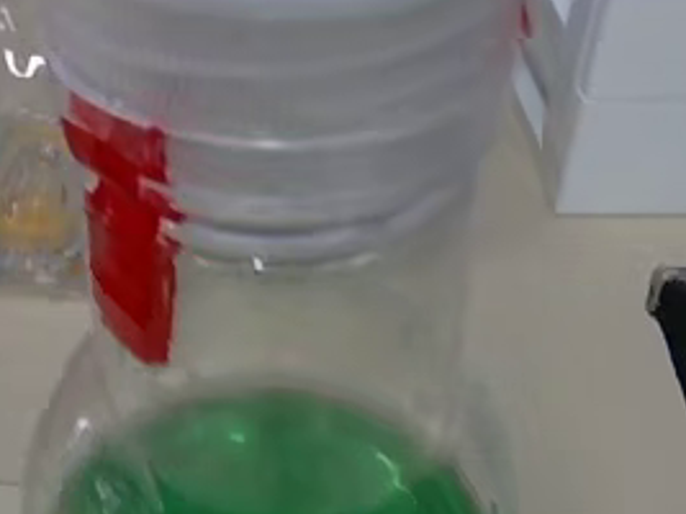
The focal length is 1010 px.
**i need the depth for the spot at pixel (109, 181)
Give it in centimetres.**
7.6 cm.

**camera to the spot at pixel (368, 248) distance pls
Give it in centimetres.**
7.9 cm.

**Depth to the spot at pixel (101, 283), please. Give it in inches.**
3.5 in.

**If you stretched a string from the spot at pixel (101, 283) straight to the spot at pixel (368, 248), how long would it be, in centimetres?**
2.6 cm.

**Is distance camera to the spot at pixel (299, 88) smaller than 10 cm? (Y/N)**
Y.

